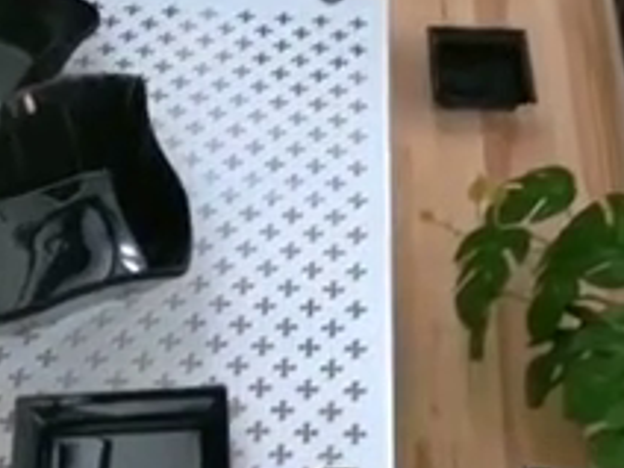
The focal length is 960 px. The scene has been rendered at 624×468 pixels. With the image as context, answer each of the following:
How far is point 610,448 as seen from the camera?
34.5cm

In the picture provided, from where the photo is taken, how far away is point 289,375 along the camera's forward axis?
32.1 cm

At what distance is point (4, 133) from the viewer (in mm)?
337

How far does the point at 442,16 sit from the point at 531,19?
58 mm

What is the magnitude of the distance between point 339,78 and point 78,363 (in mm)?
161

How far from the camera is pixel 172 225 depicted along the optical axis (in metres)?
0.317

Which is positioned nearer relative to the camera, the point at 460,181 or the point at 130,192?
the point at 130,192

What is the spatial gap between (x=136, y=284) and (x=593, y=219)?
0.712 ft

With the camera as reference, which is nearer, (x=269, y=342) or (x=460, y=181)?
(x=269, y=342)

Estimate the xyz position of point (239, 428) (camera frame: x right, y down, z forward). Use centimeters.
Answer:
(-2.3, 6.4, 30.8)

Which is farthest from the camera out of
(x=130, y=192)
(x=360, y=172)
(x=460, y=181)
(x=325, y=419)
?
(x=460, y=181)

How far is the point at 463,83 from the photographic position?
0.582 meters

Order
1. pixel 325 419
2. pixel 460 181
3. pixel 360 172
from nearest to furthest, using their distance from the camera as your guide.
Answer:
pixel 325 419 < pixel 360 172 < pixel 460 181

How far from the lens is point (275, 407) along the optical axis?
0.313 metres

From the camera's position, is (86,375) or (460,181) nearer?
(86,375)

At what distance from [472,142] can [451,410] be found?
6.86 inches

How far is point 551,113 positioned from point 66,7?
0.314 meters

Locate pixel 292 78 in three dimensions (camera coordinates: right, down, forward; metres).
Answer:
(-0.007, -0.063, 0.400)

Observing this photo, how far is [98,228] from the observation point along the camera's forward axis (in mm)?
344

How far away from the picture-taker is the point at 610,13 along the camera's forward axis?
2.094 feet

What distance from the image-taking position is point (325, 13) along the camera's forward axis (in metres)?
0.422

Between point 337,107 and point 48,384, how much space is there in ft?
0.521

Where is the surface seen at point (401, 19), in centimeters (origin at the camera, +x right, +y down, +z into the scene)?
(5.9, -13.6, 62.8)
